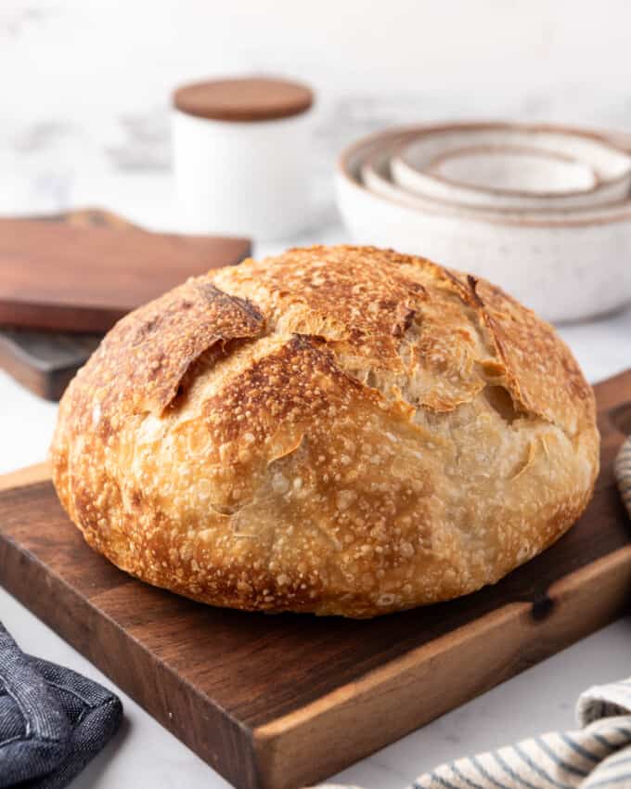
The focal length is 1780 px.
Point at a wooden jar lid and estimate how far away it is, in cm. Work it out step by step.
Position in the image: (244, 99)
Endpoints: (173, 99), (313, 97)
Apparent size = sqrt((313 - 173)^2 + (99 - 97)^2) = 140 px
True size: about 9.8 cm
Depth = focal length * true size / apparent size = 1780 * 9.8 / 140 = 124.6 cm
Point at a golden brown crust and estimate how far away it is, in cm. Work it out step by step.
Position in the image: (327, 436)
Endpoints: (52, 447), (594, 425)
Apparent size = sqrt((594 - 52)^2 + (447 - 425)^2) = 542 px
True size: about 25.1 cm
Depth = focal length * true size / apparent size = 1780 * 25.1 / 542 = 82.4 cm
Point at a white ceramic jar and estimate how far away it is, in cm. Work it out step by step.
Position in the image: (241, 158)
Endpoints: (239, 78), (247, 236)
Apparent size = sqrt((247 - 239)^2 + (236 - 78)^2) = 158 px
True size: about 11.2 cm
Depth = focal length * true size / apparent size = 1780 * 11.2 / 158 = 126.2 cm
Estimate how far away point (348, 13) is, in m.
1.414
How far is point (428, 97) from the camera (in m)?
1.444
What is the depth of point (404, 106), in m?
1.453
